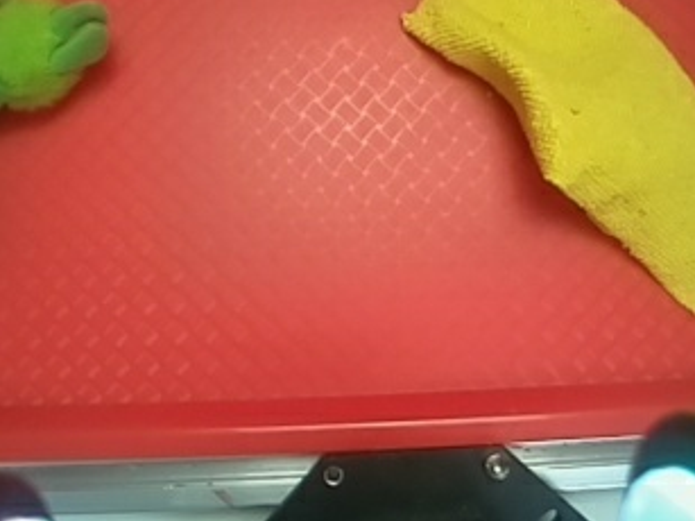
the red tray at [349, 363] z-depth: 27.5cm
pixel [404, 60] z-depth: 28.2cm
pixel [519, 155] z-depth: 27.9cm
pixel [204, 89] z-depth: 28.0cm
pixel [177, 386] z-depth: 27.3cm
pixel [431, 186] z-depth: 27.9cm
